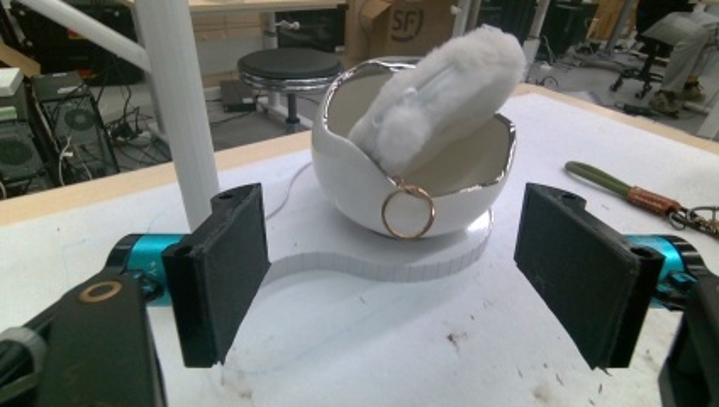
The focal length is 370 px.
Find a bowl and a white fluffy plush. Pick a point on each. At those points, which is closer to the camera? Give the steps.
Bowl: at (426, 206), depth ≈ 20.8 cm
White fluffy plush: at (438, 99), depth ≈ 18.3 cm
Depths: 18.3 < 20.8
Answer: white fluffy plush
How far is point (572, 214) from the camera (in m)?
0.086
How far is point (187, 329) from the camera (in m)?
0.072
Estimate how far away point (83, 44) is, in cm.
205.6
